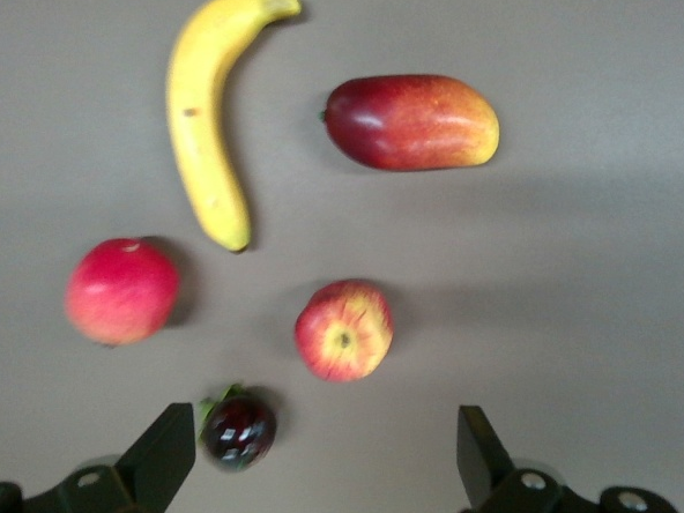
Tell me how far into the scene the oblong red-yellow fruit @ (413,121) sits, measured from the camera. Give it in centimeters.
28.8 cm

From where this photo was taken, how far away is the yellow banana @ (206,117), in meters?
0.322 m

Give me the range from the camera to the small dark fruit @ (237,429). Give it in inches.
13.9 in

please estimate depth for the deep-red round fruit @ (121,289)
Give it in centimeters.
31.9 cm

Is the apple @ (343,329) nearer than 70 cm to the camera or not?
yes

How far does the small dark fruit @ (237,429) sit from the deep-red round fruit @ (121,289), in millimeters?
139 mm

